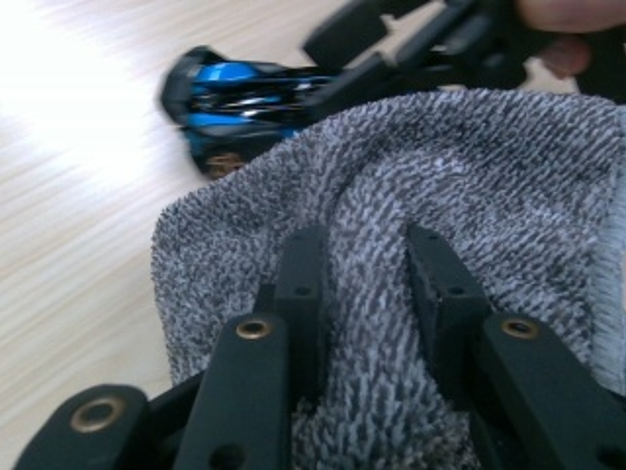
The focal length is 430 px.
the depth at the car near (233,96), in centimeters? -> 20 cm.
What's the z-distance of the grey cloth near (452,185) from the camera, in centimeters? -> 9 cm.
How much is the distance from the car near (233,96) to the spot at (229,46), in centimeters? -> 11 cm.
The spot at (165,30) or the spot at (394,414): which one is nearer the camera? -> The spot at (394,414).
Could you estimate how far the spot at (447,216) is from the camera, in centimeters? -> 9 cm.
Along the viewing direction, how far away is the spot at (259,110), in centimeters? -> 19 cm.
